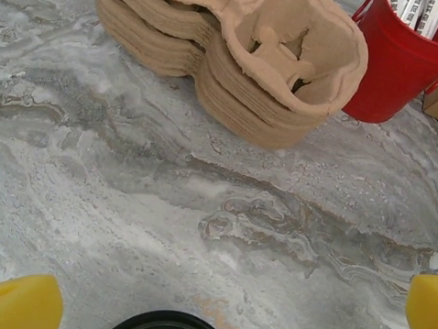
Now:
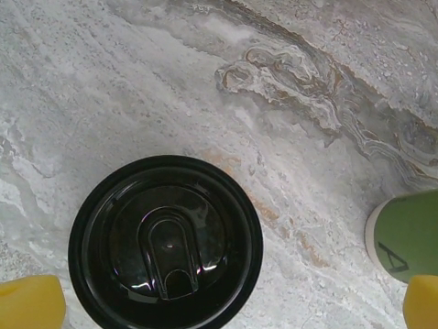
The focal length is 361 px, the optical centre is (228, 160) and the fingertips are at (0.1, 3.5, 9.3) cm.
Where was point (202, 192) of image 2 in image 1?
out of view
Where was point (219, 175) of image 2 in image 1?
[204, 321]
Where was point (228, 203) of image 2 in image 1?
out of view
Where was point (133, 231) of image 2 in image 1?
out of view
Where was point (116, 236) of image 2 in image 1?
out of view
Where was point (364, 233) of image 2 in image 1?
out of view
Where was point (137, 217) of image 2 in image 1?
out of view
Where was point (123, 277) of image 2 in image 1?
out of view
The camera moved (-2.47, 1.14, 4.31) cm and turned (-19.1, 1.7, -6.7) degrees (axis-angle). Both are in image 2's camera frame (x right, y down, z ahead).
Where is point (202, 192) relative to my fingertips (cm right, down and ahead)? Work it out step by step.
Match in image 1: out of view, so can't triangulate
Estimated depth ≈ 20.0 cm
Right of the camera = (x - centre x) * depth / focal length = (202 - 228) * 20.0 / 361 = -1.4 cm
Down from the camera = (y - centre y) * depth / focal length = (192 - 160) * 20.0 / 361 = 1.8 cm
From the fingertips = (right, down, depth) - fingertips = (-1.4, 1.8, 20.0) - (0.1, 3.5, 9.3) = (-1.5, -1.7, 10.7) cm
Between the fingers? no
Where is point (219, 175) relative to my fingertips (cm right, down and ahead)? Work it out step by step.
Match in image 1: (204, 321)
Lens distortion: small
With the camera's turn undone = (204, 321) rotated by (19.1, -1.7, 6.7) degrees = (185, 188)
Shift in x = 185 - 219 = -34 px
Pixels from centre = 185 - 228 = -43 px
Depth = (focal length * move right - pixels from centre * move ahead) / shift = (361 * (-2.47) - (-43) * 4.31) / (-34) = (-891.67 - (-185.33)) / (-34) = -706.34 / (-34) = 20.8 cm
Right of the camera = (x - centre x) * depth / focal length = (219 - 228) * 20.8 / 361 = -0.5 cm
Down from the camera = (y - centre y) * depth / focal length = (175 - 160) * 20.8 / 361 = 0.9 cm
From the fingertips = (right, down, depth) - fingertips = (-0.5, 0.9, 20.8) - (0.1, 3.5, 9.3) = (-0.6, -2.6, 11.5) cm
Between the fingers? no
